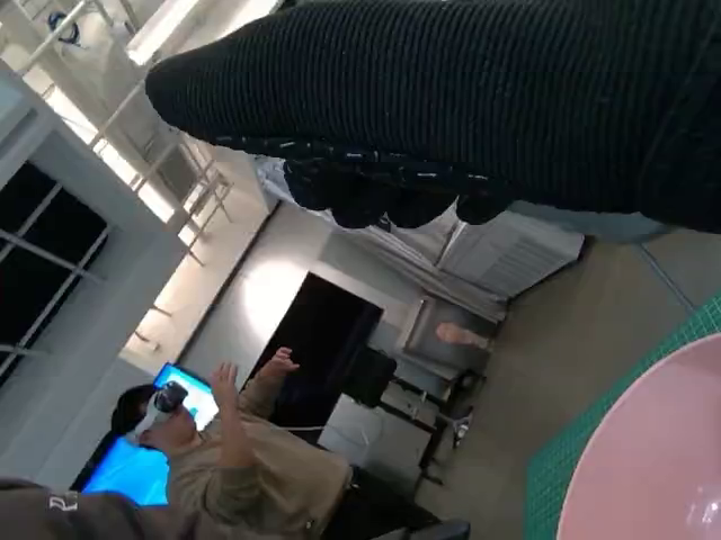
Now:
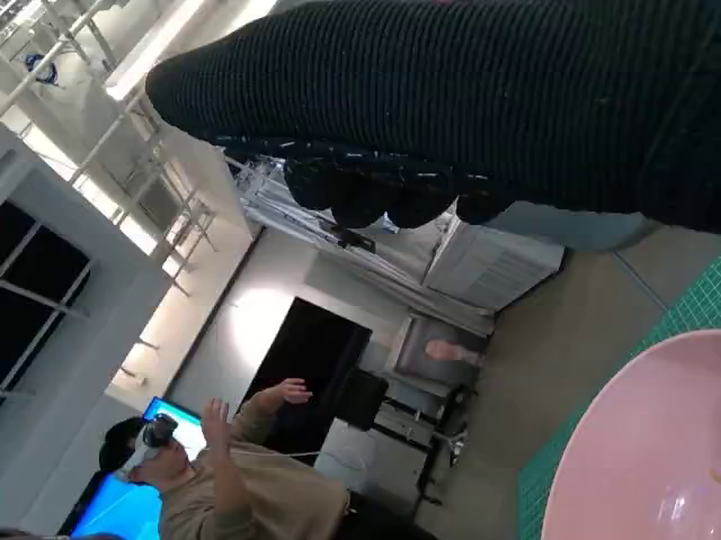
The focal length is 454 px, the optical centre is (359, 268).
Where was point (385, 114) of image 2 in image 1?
moved
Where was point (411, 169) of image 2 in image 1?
on the gripper
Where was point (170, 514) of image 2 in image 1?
[178, 474]
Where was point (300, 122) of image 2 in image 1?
moved
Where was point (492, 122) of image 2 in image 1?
on the gripper
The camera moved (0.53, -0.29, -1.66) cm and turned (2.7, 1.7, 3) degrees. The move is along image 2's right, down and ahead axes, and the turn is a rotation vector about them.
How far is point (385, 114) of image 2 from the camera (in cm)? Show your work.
Match in image 1: it moved, so can't triangulate
Depth ≈ 7.8 cm
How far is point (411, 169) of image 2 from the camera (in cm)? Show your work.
Match in image 1: it moves with the camera, so can't triangulate
Depth ≈ 8.2 cm
